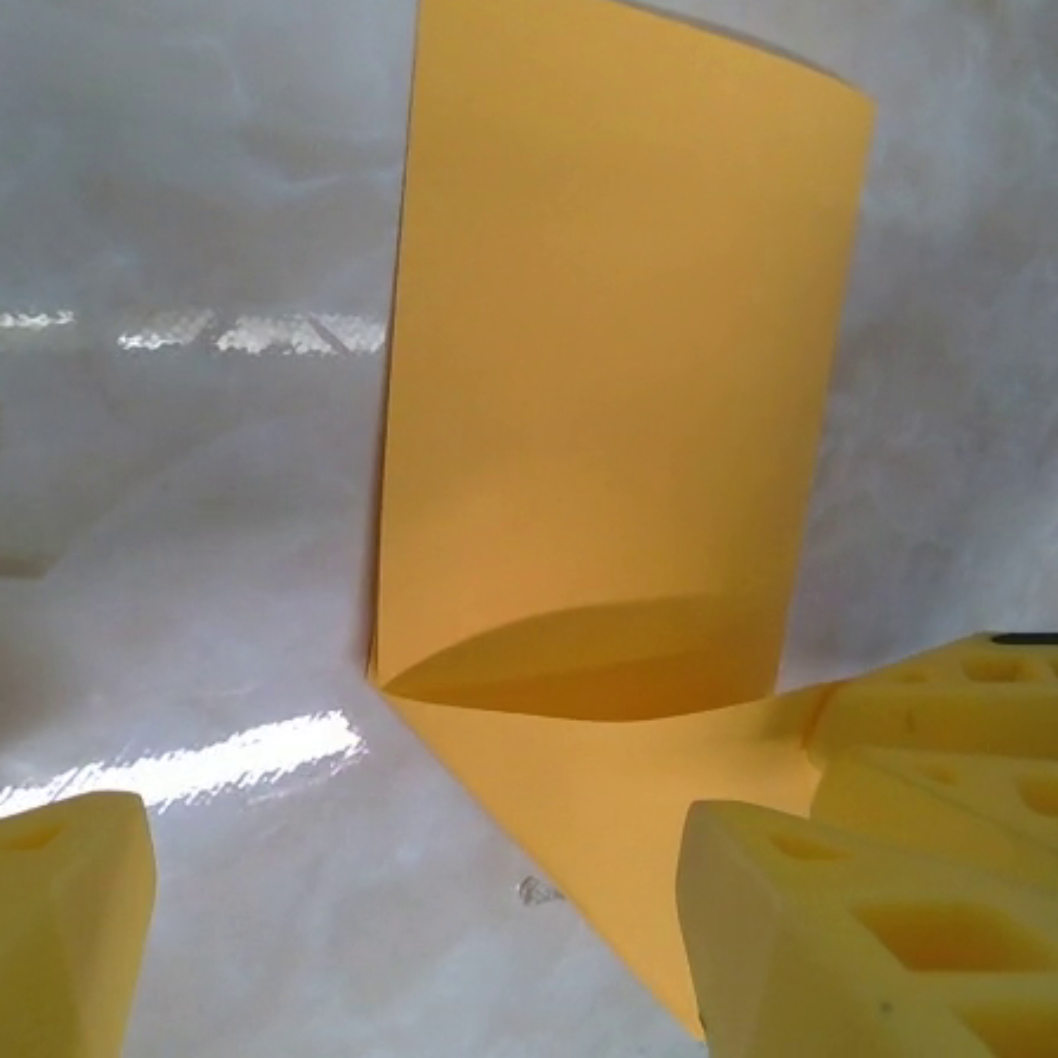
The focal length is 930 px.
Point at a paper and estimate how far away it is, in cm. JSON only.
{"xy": [631, 185], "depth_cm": 13.8}
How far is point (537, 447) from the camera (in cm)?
13.9
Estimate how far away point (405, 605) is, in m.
0.132
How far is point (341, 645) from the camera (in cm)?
12.7
